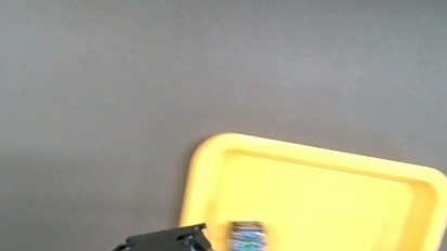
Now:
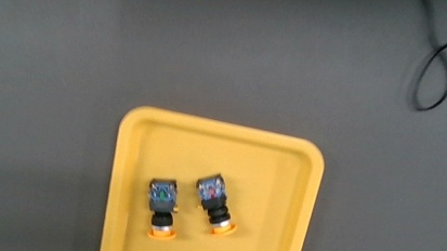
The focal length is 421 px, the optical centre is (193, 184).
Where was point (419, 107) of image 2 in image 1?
out of view
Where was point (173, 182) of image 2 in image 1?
[259, 226]
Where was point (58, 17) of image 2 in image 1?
[105, 15]
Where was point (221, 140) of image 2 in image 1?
[320, 169]
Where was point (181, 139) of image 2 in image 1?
[269, 170]
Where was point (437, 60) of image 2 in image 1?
out of view
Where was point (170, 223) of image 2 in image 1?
out of view
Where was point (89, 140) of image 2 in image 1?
[147, 177]
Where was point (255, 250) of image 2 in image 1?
out of view
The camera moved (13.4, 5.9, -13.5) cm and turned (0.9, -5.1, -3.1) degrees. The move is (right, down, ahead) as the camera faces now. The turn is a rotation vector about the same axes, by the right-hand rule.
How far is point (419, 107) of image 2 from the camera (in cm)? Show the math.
In image 1: out of view, so can't triangulate
Estimated depth ≈ 53.3 cm
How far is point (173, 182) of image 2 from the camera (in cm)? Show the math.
In image 1: (259, 226)
Lens distortion: small
Corrected for the turn = (259, 226) rotated by (-0.9, 5.1, 3.1) degrees = (296, 238)
Parallax in x = 296 − 173 = 123 px
Pixels from centre = 296 − 193 = 103 px
Depth = (focal length × move right − pixels from centre × move ahead) / parallax = (421 × 13.4 − 103 × (-13.5)) / 123 = (5641.4 − (-1390.5)) / 123 = 7031.9 / 123 = 57.2 cm
